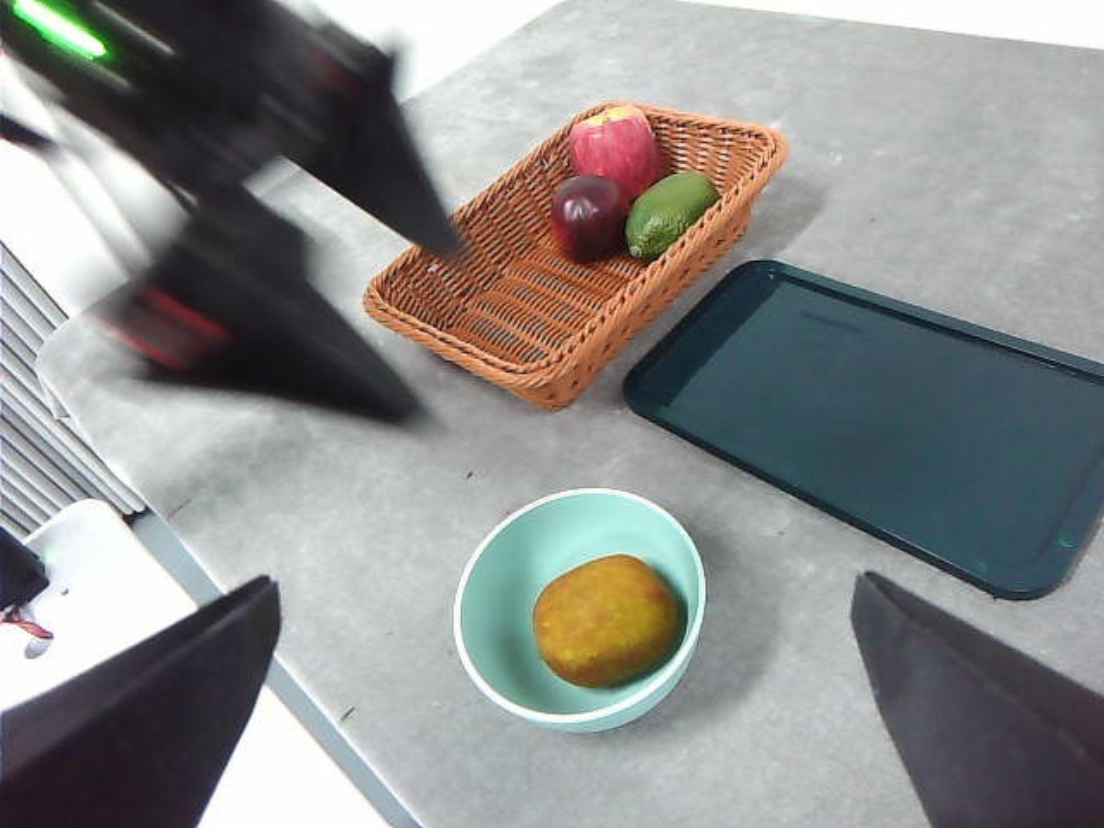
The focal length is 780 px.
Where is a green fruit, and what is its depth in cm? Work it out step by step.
Pixel: (677, 199)
Endpoints: (628, 246), (703, 174)
Apparent size = √((703 − 628)² + (246 − 174)²) = 104 px
True size ≈ 7.4 cm
Distance = focal length × true size / apparent size = 780 × 7.4 / 104 = 55.5 cm
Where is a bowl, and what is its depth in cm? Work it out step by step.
Pixel: (564, 530)
Endpoints: (579, 489), (579, 730)
Apparent size = 730 − 489 = 241 px
True size ≈ 11.9 cm
Distance = focal length × true size / apparent size = 780 × 11.9 / 241 = 38.5 cm
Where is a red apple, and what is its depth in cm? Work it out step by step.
Pixel: (614, 145)
Endpoints: (575, 172), (655, 140)
Apparent size = √((655 − 575)² + (172 − 140)²) = 86 px
True size ≈ 6.6 cm
Distance = focal length × true size / apparent size = 780 × 6.6 / 86 = 59.9 cm
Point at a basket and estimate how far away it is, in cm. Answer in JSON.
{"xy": [535, 319], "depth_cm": 57.4}
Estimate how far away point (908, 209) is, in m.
0.57
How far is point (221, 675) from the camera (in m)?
0.10
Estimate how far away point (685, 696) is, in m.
0.38
